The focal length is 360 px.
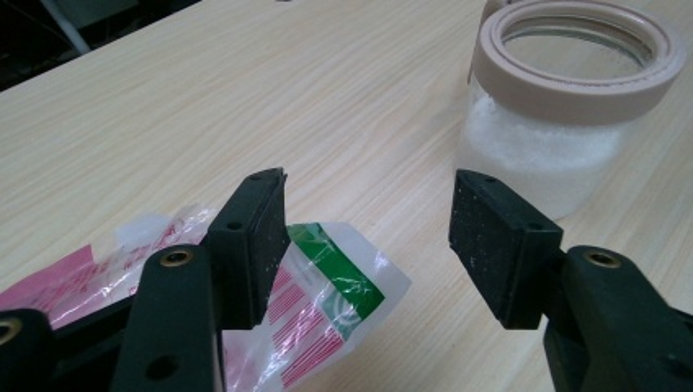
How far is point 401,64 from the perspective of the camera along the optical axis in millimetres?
313

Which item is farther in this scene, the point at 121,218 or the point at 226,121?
the point at 226,121

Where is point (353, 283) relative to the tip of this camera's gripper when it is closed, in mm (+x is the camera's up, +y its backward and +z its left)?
(-33, -30, 7)

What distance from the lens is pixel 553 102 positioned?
5.47 inches

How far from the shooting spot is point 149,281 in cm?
6.4

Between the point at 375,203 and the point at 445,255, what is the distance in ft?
0.177

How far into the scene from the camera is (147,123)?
30.0 centimetres

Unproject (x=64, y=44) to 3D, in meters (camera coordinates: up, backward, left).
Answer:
(0.659, -1.531, 1.227)

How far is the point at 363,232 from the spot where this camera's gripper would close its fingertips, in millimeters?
103

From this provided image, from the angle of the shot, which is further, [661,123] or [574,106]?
[661,123]

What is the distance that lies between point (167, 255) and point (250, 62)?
0.308 m

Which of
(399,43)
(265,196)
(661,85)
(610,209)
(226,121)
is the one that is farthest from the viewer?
(399,43)

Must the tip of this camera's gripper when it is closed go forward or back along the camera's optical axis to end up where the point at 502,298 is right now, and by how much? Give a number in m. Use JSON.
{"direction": "back", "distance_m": 0.029}

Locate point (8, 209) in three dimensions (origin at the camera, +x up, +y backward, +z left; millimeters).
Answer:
(-10, -255, 245)

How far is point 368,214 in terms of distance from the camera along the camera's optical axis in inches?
8.68

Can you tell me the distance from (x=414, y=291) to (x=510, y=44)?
134 mm

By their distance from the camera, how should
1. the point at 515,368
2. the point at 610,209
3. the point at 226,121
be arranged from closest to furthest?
the point at 515,368 < the point at 610,209 < the point at 226,121

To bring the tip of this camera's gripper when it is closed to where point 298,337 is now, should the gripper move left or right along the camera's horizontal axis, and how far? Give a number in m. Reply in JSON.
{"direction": "left", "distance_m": 0.028}

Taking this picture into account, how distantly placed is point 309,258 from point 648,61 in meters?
0.172

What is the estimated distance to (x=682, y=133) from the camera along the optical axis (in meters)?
0.233

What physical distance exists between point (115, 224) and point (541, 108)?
0.258 metres

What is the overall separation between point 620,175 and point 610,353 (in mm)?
214

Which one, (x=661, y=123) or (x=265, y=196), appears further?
(x=661, y=123)

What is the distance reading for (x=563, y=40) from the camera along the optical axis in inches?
7.06

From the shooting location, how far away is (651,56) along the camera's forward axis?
0.152 meters

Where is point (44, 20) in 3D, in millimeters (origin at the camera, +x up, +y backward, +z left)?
(639, -1280, 1094)

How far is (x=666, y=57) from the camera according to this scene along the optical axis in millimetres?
140
